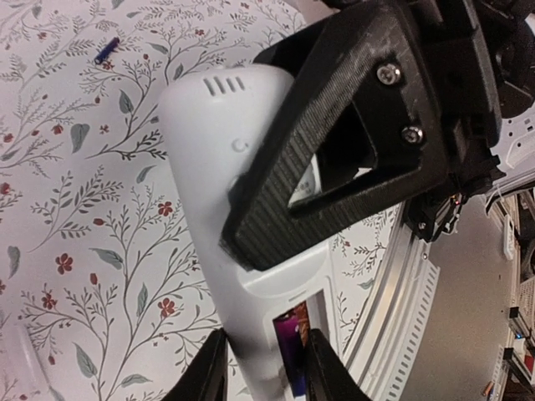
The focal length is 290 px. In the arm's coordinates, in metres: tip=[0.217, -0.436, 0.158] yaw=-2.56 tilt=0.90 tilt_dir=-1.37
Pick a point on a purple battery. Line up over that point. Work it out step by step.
Purple battery: at (289, 344)
Where the gripper would land: (266, 343)
Offset right in the image ≈ 0.005 m
Offset up in the image ≈ 0.000 m
Image right, in the arm's axes = (cos(yaw), sin(yaw)) = (cos(-2.56), sin(-2.56)) = (-0.836, -0.549)
Image up, in the arm's axes = (-sin(yaw), cos(yaw)) = (0.549, -0.836)
Move = offset right · image right + offset up · image up = 0.005 · (-0.836, -0.549) + 0.000 · (0.549, -0.836) = (-0.004, -0.003) m
New position = tip + move = (0.217, -0.436) + (-0.004, -0.003) = (0.213, -0.439) m
Length of the move = √((-0.004)² + (-0.003)²) = 0.005 m
Lined up before the move (within 0.02 m)? 0.005 < 0.02, so yes
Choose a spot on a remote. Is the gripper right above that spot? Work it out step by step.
Remote: at (209, 150)
Where the gripper would land: (266, 343)
Offset right in the image ≈ -0.033 m
Offset up in the image ≈ 0.050 m
Image right, in the arm's axes = (cos(yaw), sin(yaw)) = (cos(-2.56), sin(-2.56)) = (-0.836, -0.549)
Image up, in the arm's axes = (-sin(yaw), cos(yaw)) = (0.549, -0.836)
Move = offset right · image right + offset up · image up = -0.033 · (-0.836, -0.549) + 0.050 · (0.549, -0.836) = (0.055, -0.024) m
New position = tip + move = (0.217, -0.436) + (0.055, -0.024) = (0.272, -0.460) m
Length of the move = √(0.055² + (-0.024)²) = 0.060 m
Lined up (within 0.02 m)? 0.060 ≥ 0.02, so no
